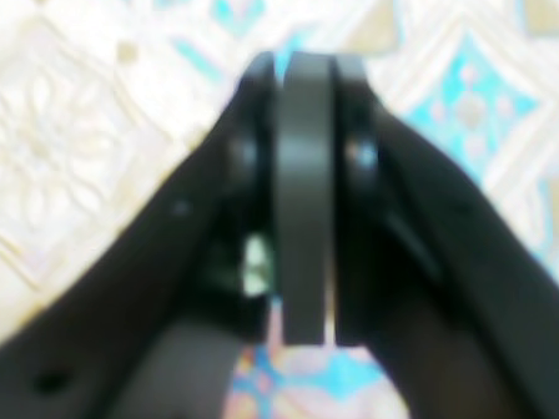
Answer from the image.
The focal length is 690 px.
(1) Report the depth value at the surface at 461,39. (Unit: centimetres) Number only.
Solution: 18.0
(2) Guess how far the surface at 535,43 is from the lens. (Unit: centimetres) Number only.
Solution: 17.8
(3) The surface at 91,306 and the surface at 53,116: which one is nearer to the camera?
Solution: surface at 91,306
(4) What's the depth of the surface at 552,67 in this frame, in centimetres? Number only.
Solution: 17.7
